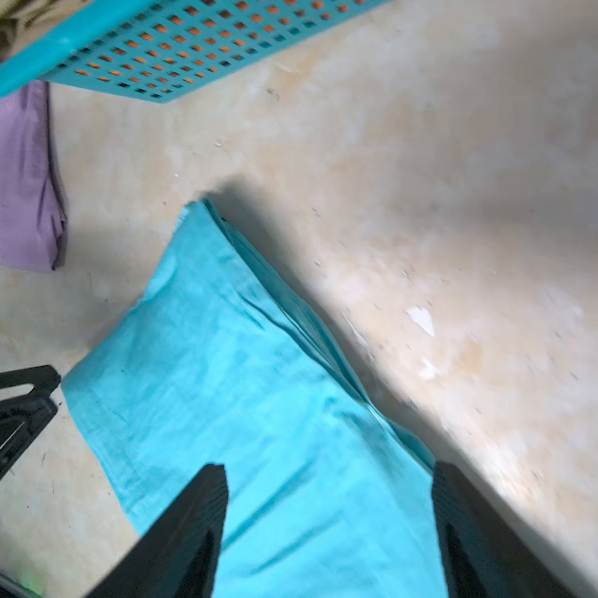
hand-frame displacement to the teal basket seen at (164,61): 90 mm to the left, 115 mm up and 173 mm forward
